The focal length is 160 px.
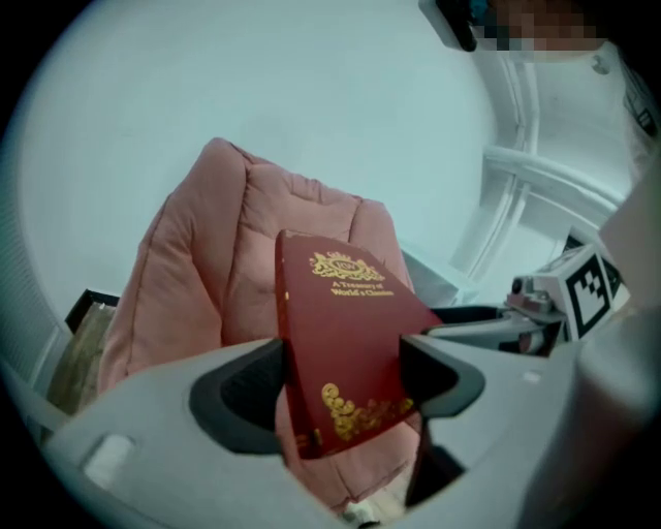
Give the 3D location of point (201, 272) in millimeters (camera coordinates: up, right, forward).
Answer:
(-21, -274, 261)

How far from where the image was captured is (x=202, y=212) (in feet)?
0.847

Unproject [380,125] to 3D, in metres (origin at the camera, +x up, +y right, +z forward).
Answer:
(0.716, 0.232, 0.647)

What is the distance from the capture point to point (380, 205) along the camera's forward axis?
0.602m

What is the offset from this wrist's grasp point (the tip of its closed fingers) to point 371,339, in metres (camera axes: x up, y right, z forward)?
(-0.013, 0.022, 0.014)

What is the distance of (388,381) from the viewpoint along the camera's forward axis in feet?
0.329

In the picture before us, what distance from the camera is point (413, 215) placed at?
3.508 feet

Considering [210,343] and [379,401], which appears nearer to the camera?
[379,401]

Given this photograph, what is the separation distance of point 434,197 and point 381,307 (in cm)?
130.7

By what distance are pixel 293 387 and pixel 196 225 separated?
33.2cm

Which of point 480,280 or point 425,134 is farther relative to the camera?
point 480,280

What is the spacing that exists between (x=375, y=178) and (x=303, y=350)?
2.963 feet

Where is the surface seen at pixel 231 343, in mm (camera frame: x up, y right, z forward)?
(-200, -255, 316)

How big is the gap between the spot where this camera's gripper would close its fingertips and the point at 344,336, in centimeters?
1.3

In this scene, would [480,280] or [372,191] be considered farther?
[480,280]

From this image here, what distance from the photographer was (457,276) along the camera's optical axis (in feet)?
2.313

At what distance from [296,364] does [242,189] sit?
1.420 ft

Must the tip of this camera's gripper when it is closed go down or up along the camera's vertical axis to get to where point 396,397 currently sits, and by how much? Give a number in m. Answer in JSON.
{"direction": "down", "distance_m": 0.050}

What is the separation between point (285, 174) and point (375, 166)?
1.832ft

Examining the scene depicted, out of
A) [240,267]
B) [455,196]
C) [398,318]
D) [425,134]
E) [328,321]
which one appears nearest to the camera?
[328,321]

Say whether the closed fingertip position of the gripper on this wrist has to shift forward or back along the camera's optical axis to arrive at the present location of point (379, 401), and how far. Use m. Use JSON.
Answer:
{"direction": "back", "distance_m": 0.022}

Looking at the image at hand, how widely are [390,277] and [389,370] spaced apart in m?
0.137

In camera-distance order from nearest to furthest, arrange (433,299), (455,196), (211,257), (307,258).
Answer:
(307,258), (211,257), (433,299), (455,196)

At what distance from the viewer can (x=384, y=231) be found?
1.759 ft

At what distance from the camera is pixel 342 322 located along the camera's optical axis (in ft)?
0.422

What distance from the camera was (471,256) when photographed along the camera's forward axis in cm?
148.6

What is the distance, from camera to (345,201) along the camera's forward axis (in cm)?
52.2
